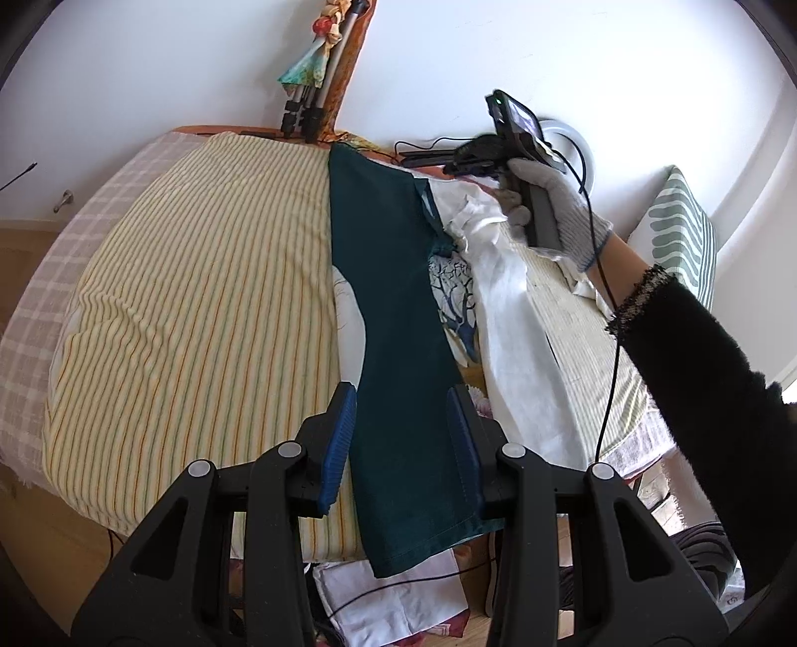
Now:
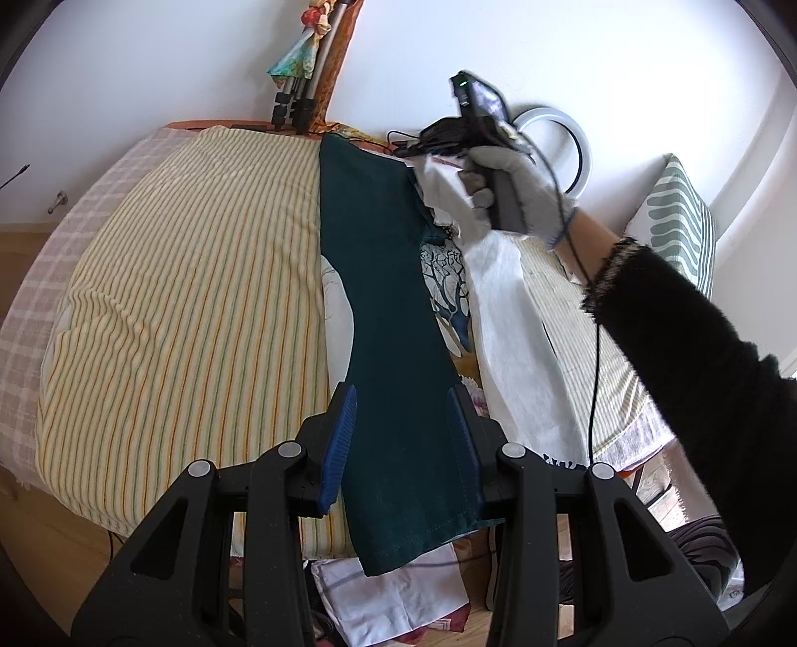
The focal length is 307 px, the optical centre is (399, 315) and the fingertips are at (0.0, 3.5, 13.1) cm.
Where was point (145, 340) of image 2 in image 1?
[158, 344]
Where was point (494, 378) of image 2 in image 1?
[499, 389]
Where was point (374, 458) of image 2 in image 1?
[384, 464]
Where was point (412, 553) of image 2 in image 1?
[420, 556]
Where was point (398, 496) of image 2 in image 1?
[407, 501]
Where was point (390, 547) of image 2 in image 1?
[399, 550]
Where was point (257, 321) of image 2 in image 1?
[270, 329]
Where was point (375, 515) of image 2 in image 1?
[386, 519]
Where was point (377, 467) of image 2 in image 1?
[388, 472]
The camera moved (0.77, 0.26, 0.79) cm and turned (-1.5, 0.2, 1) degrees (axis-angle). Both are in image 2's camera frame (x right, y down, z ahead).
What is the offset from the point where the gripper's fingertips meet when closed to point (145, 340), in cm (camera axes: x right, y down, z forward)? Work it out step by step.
In image 1: (158, 344)
Lens distortion: too large to triangulate
Depth ≈ 18.0 cm
Right of the camera ≈ -20.1 cm
Down from the camera ≈ 2.0 cm
Offset = (right, down, depth) − fingertips = (-20.1, 2.0, 18.0) − (0.0, 3.5, 13.1) = (-20.1, -1.5, 4.9) cm
Between the fingers? no
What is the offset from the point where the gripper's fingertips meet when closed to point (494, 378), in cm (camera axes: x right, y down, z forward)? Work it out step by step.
In image 1: (499, 389)
Lens distortion: small
Without the rotation = (499, 389) rotated by (1.5, -0.2, -1) degrees = (498, 379)
Parallax in x = 498 − 494 = 4 px, too small to triangulate
Depth ≈ 25.6 cm
Right of the camera ≈ 8.3 cm
Down from the camera ≈ 5.6 cm
Offset = (right, down, depth) − fingertips = (8.3, 5.6, 25.6) − (0.0, 3.5, 13.1) = (8.3, 2.1, 12.5) cm
Between the fingers? no
